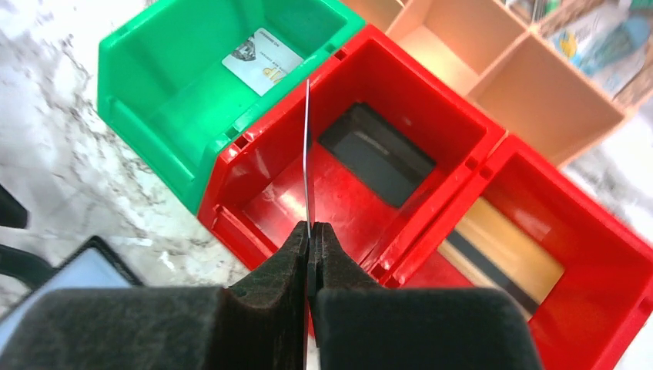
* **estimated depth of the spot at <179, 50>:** 26.8 centimetres
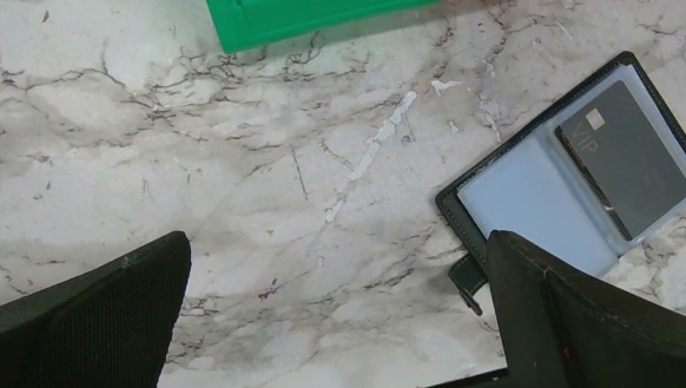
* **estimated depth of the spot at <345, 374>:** 29.8 centimetres
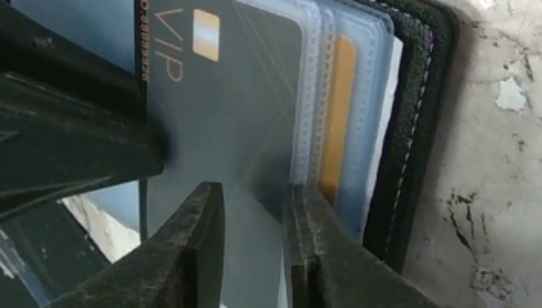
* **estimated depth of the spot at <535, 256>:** 12.8 centimetres
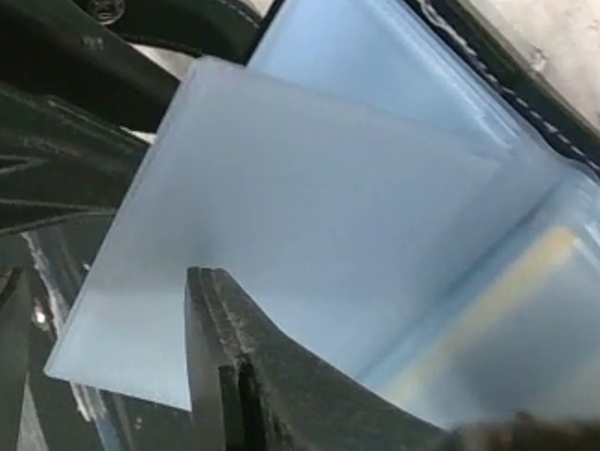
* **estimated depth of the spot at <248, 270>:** 15.6 centimetres
